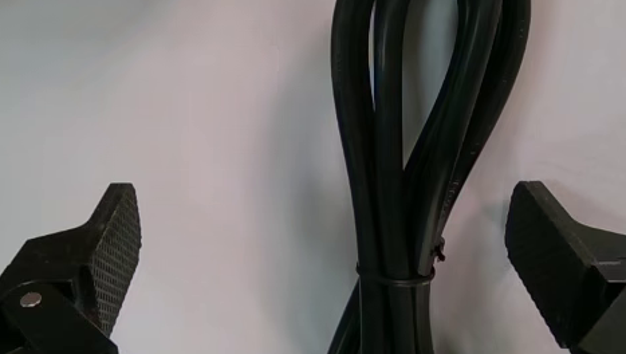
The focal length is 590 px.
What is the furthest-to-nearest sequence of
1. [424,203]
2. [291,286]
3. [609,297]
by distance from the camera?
[291,286] > [424,203] > [609,297]

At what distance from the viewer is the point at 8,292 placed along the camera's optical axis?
0.107 meters

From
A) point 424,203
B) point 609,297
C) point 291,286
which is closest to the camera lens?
point 609,297

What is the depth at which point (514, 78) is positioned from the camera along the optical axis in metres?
0.154

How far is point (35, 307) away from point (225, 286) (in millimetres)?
130

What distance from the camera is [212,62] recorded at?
0.209 m

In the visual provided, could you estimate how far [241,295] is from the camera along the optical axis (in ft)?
0.744

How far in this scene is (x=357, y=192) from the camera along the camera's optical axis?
158 millimetres

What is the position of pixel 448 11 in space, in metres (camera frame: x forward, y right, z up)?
(0.165, 0.038, 0.047)

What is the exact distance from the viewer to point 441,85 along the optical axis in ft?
0.510

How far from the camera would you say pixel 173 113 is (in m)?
0.224

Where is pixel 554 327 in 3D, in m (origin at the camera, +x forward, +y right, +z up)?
(0.135, 0.055, -0.034)

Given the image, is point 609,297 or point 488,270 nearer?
point 609,297

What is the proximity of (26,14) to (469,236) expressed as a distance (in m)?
0.213

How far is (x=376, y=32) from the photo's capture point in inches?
5.92

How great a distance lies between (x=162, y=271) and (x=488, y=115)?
5.99 inches

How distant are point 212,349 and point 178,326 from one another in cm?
1.9

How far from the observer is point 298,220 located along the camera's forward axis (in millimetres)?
206

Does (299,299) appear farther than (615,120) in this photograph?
Yes

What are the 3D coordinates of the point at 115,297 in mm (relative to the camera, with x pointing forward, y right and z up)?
(136, -47, -28)

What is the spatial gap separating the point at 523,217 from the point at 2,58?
0.797 feet

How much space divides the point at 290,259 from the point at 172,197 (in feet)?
0.189

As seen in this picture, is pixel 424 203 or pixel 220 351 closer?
pixel 424 203
